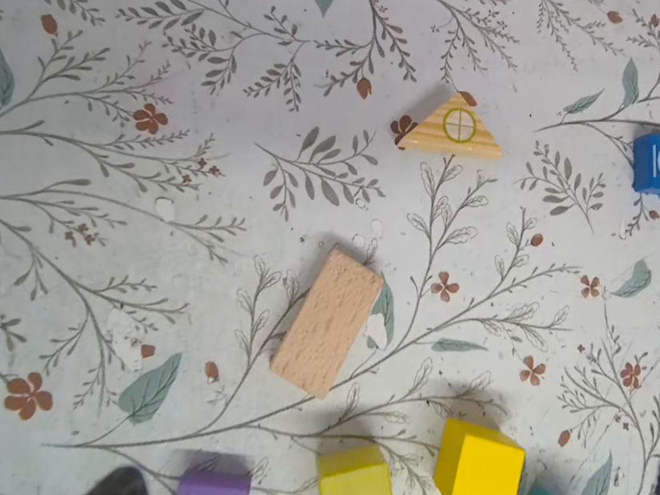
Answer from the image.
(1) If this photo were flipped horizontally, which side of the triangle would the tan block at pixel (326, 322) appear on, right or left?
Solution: right
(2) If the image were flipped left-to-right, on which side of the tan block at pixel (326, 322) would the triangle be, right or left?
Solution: left
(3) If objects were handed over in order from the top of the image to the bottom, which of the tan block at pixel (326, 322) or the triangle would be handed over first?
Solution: the triangle
